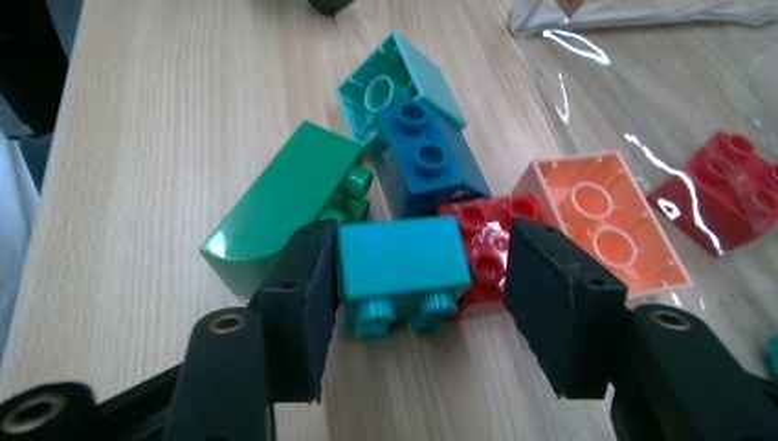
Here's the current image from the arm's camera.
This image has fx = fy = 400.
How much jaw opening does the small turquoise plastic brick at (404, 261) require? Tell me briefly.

The true width of the small turquoise plastic brick at (404, 261) is 3.1 cm.

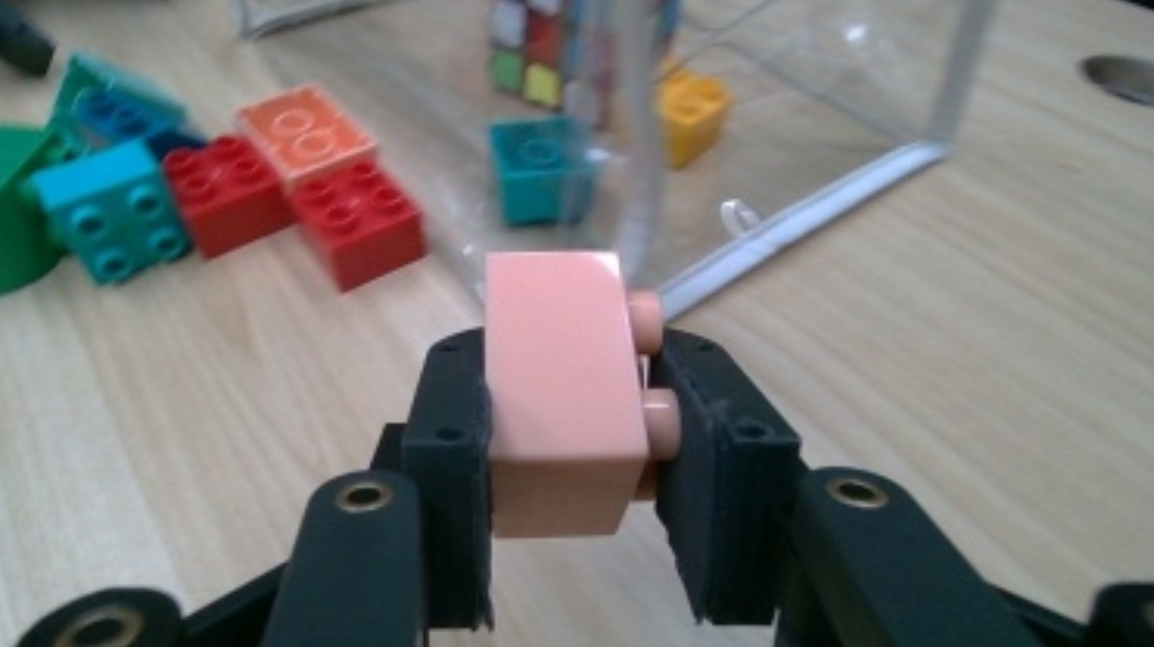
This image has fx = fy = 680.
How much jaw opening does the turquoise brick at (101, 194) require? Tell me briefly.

The true width of the turquoise brick at (101, 194) is 3.2 cm.

